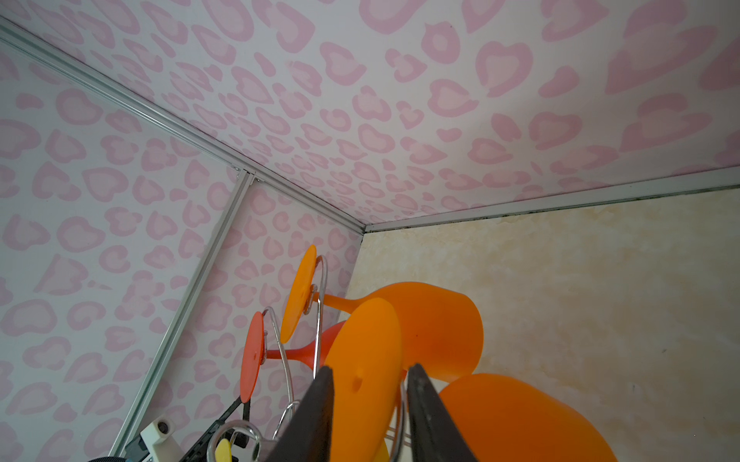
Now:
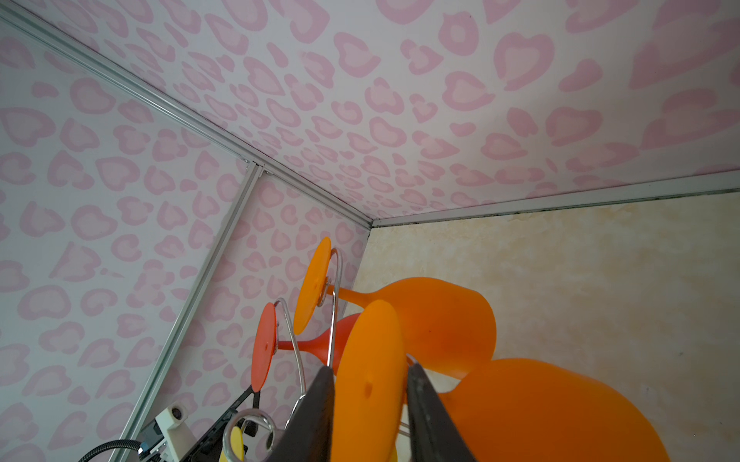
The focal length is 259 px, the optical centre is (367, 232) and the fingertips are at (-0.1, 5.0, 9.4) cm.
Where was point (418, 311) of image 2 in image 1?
[406, 316]
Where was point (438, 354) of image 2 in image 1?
[426, 358]
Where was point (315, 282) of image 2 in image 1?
[302, 290]
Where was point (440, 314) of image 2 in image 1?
[426, 319]
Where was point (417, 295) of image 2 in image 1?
[405, 300]
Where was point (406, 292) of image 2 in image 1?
[395, 297]
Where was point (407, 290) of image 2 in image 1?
[396, 295]
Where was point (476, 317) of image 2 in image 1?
[464, 321]
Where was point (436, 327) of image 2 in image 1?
[422, 332]
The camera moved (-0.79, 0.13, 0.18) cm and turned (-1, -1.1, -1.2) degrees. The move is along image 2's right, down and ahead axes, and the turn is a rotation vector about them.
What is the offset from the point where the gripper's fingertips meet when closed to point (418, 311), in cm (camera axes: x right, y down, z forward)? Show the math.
Match in image 1: (406, 316)
Lens distortion: small
With the camera's turn undone = (406, 316) rotated by (1, 1.1, 1.2) degrees = (409, 312)
Shift in x = 409 - 418 = -9 px, too small to triangulate
Depth ≈ 21.3 cm
Right of the camera ≈ 4.2 cm
Down from the camera ≈ 6.1 cm
Offset = (right, down, depth) - fingertips = (4.2, 6.1, 21.3) - (-0.1, 5.0, 9.4) = (4.3, 1.1, 11.9) cm
Between the fingers? no
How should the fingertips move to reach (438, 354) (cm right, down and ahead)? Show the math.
Match in image 1: (426, 358)
Lens distortion: small, but non-square pixels can throw off triangulation
Depth ≈ 21.6 cm
Right of the camera ≈ 5.9 cm
Down from the camera ≈ 9.5 cm
Offset = (right, down, depth) - fingertips = (5.9, 9.5, 21.6) - (-0.1, 5.0, 9.4) = (6.0, 4.5, 12.2) cm
Between the fingers? no
